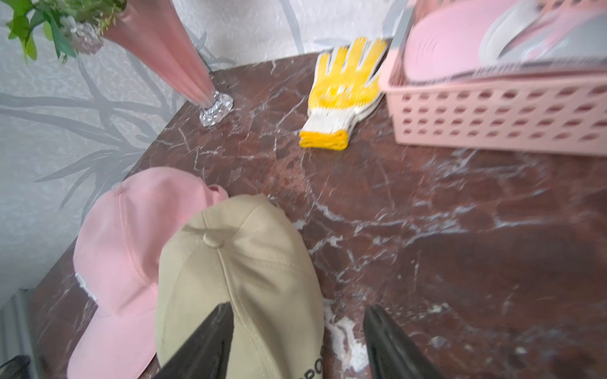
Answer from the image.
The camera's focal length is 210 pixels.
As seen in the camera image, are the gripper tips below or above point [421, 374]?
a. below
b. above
b.
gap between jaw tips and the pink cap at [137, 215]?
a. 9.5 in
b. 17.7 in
a.
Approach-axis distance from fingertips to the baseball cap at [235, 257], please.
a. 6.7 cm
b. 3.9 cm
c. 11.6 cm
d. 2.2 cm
a.
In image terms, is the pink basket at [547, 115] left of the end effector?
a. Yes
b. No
b.
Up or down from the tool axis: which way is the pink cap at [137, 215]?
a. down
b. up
a.
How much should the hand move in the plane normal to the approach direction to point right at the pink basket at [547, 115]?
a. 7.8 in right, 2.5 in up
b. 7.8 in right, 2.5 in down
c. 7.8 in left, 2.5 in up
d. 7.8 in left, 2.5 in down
a.
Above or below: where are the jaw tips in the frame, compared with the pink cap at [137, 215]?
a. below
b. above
a.
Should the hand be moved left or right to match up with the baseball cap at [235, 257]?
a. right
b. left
b.
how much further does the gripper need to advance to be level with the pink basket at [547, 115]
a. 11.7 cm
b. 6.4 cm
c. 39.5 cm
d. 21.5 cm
a.
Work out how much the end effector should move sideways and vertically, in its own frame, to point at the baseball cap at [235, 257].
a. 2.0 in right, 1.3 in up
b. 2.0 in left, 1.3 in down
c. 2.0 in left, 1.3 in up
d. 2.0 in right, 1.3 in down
b.
